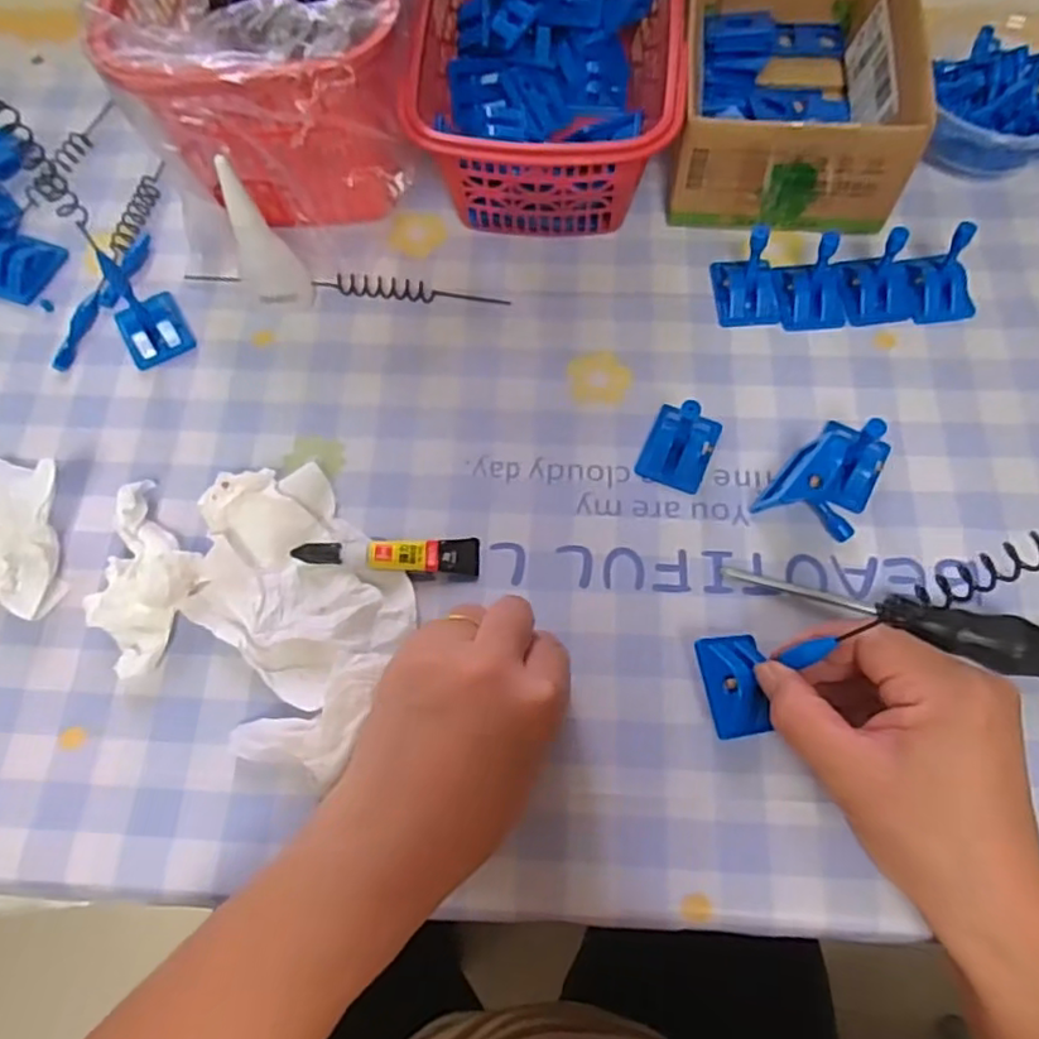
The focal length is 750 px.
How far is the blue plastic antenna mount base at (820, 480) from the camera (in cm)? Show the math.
Opposite edges: (881, 420), (828, 534)
Actual span ≈ 6.3 cm
Span in pixels = √((881 - 828)² + (534 - 420)²) = 126 px
Distance = focal length × actual span / span in pixels = 750 × 6.3 / 126 = 37.5 cm
